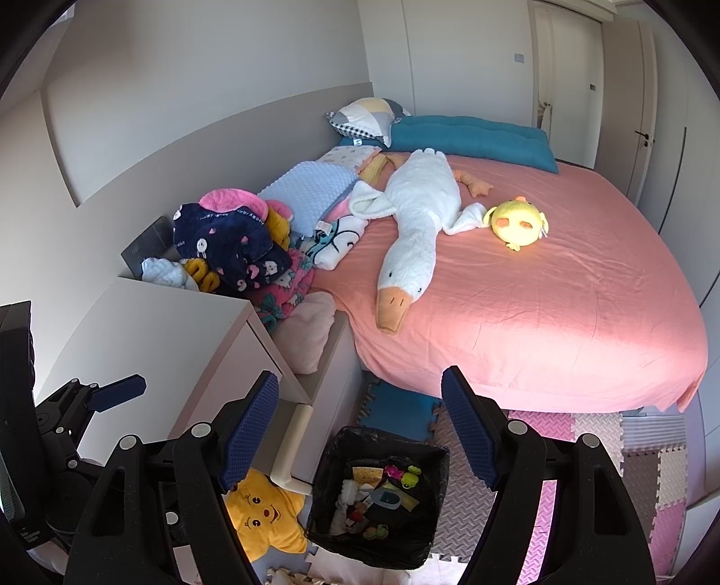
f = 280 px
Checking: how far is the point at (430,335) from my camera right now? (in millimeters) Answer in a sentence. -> In camera coordinates, the point at (430,335) has a depth of 707 mm.
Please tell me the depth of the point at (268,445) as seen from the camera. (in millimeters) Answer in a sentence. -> The point at (268,445) appears at a camera distance of 534 mm.
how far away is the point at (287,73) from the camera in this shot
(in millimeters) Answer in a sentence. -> The camera sees the point at (287,73) at a depth of 958 mm.
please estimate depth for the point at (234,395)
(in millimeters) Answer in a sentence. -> The point at (234,395) is at a depth of 343 mm.
